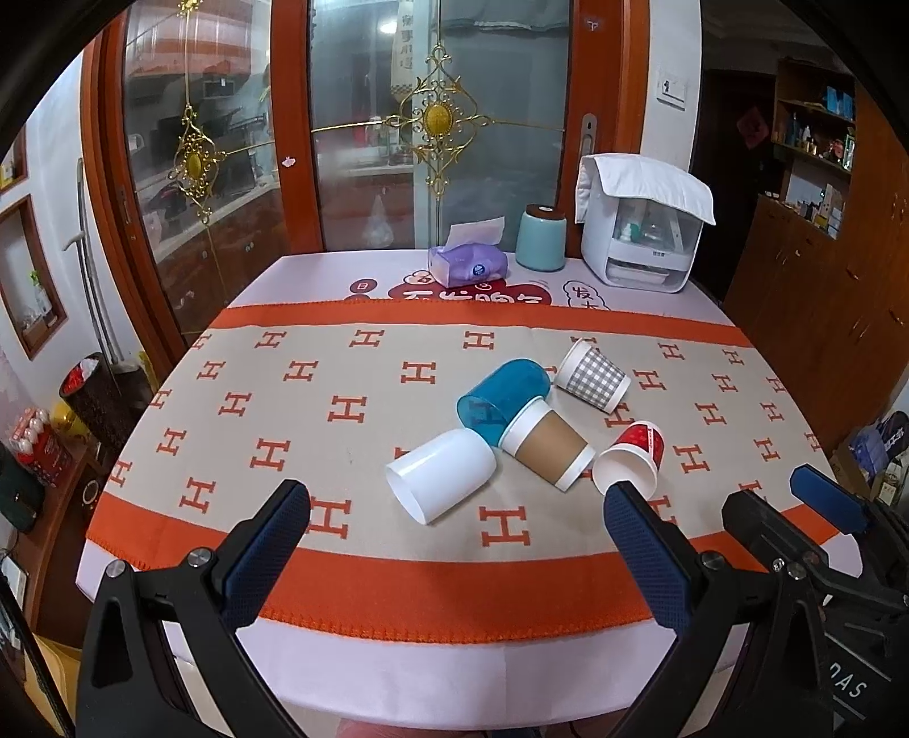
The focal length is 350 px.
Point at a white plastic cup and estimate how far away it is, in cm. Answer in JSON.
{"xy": [439, 474], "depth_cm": 30.0}
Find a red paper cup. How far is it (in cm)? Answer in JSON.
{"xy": [631, 457], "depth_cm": 30.4}
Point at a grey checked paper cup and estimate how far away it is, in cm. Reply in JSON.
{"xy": [595, 377], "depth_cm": 40.2}
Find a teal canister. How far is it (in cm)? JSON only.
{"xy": [541, 236], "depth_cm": 68.1}
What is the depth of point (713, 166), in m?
1.841
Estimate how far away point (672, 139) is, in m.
0.576
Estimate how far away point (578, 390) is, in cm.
41.9
